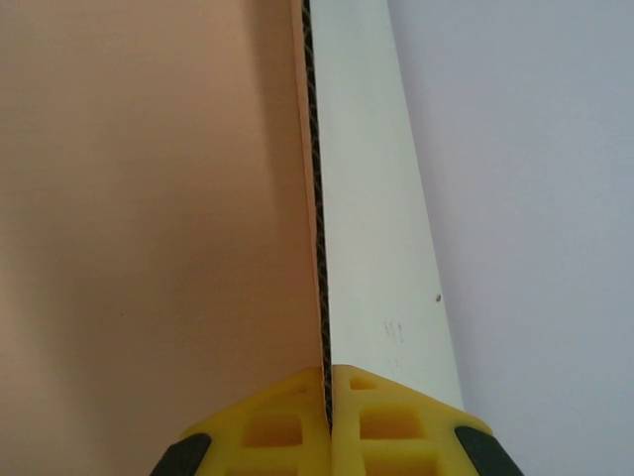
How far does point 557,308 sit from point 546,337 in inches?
1.46

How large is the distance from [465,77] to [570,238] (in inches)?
7.41

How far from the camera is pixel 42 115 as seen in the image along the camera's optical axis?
0.135m

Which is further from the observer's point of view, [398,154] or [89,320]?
[398,154]

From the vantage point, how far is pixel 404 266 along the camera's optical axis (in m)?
0.392

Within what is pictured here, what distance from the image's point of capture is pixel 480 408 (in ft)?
1.594

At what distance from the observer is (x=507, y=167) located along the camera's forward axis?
0.385 metres

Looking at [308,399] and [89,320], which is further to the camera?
[89,320]

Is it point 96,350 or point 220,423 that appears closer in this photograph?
point 220,423

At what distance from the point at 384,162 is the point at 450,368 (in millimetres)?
282

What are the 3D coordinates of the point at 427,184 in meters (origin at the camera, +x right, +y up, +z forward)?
(0.123, 0.059, 0.440)

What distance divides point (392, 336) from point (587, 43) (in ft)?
0.993

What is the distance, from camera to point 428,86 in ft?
1.329

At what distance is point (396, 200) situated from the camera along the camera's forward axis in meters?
0.386

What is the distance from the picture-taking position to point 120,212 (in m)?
0.152

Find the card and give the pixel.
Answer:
[149,198]

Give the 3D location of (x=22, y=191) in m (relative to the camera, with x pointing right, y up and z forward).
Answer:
(-0.100, 0.015, 0.128)

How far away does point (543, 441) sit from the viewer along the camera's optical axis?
452mm
